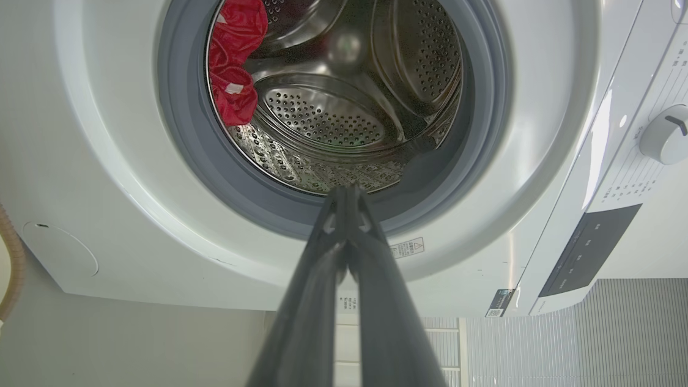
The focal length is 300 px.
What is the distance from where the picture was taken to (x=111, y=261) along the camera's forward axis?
43.7 centimetres

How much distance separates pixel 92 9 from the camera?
260 mm

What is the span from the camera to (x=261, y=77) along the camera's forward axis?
0.66 metres

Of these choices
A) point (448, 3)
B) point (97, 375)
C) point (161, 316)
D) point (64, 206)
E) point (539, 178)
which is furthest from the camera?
point (161, 316)

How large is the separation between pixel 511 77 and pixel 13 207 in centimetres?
61.9

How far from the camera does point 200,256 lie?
41.0cm

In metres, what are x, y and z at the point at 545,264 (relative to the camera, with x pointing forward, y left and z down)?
(0.386, -0.261, 0.092)

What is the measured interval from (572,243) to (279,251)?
1.239ft

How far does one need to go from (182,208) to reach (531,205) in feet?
1.38

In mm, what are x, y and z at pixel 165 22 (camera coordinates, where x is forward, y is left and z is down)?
(263, 161, -154)

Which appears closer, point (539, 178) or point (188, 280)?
point (539, 178)

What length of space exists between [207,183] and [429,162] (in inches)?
10.73

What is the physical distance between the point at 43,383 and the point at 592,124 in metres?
0.86

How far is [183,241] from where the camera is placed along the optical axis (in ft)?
1.30

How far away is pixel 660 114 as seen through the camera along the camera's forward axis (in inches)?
10.51

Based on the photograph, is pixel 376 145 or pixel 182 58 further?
pixel 376 145

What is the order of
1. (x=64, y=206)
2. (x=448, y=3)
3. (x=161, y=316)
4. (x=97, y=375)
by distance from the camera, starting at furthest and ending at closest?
(x=161, y=316) → (x=97, y=375) → (x=64, y=206) → (x=448, y=3)

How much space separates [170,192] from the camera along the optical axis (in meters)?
0.38

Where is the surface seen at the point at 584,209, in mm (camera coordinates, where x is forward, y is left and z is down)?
(334, -275, 19)

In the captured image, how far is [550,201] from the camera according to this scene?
327 millimetres

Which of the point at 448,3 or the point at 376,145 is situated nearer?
the point at 448,3

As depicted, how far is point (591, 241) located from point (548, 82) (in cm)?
22.5

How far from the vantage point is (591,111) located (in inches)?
10.53
